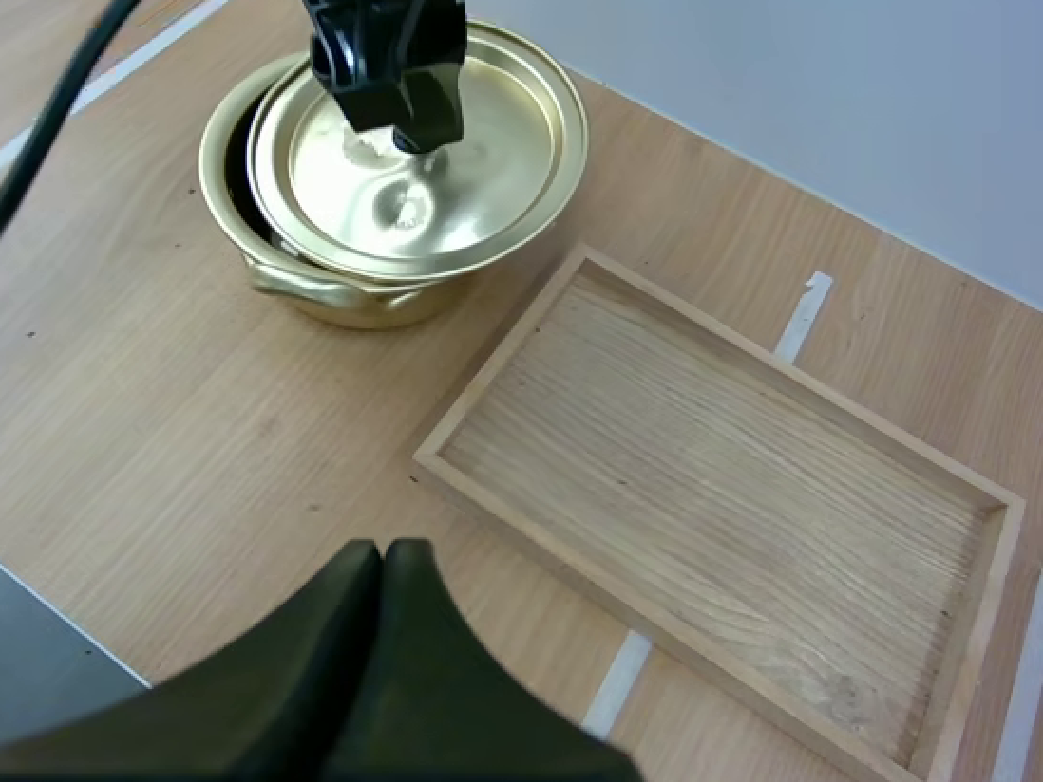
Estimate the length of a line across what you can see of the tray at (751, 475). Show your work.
Real size ≈ 26.0 cm
Edge pixels: (500, 343), (979, 666)
Size in pixels = √((979 − 500)² + (666 − 343)²) = 578 px
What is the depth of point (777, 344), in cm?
42.2
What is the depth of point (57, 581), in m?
0.33
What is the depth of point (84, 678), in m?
0.92
